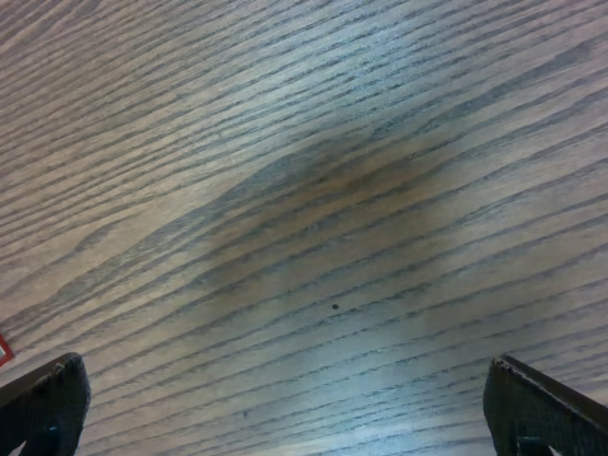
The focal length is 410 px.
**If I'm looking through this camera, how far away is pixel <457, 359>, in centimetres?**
Looks like 16.5 centimetres.

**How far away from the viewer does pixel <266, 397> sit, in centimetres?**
The camera is 17.9 centimetres from pixel <266, 397>.

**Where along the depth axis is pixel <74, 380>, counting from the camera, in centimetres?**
The depth is 8.7 centimetres.

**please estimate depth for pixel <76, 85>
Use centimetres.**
Looks like 16.1 centimetres.

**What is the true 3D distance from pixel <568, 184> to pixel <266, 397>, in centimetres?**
About 14.5 centimetres.

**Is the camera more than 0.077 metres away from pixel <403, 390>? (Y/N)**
Y

